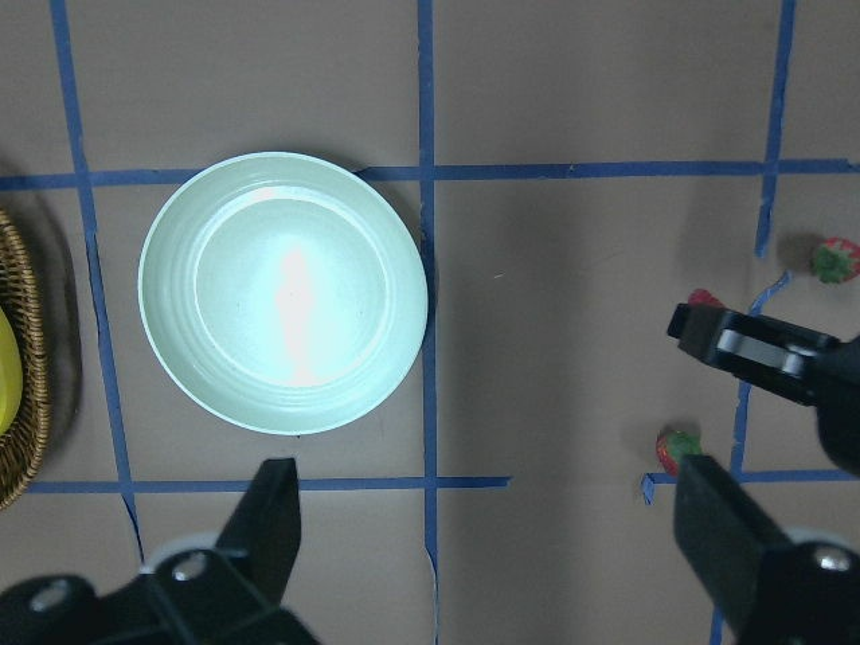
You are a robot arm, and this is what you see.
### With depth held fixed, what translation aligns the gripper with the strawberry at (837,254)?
Right: 25.2 centimeters; up: 2.7 centimeters

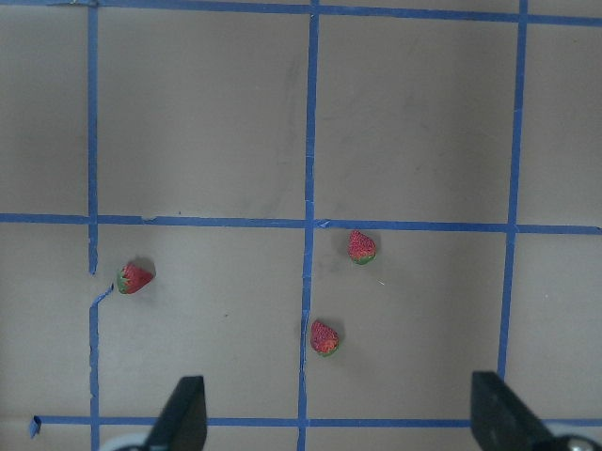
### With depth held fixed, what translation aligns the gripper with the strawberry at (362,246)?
Right: 5.1 centimeters; up: 0.3 centimeters

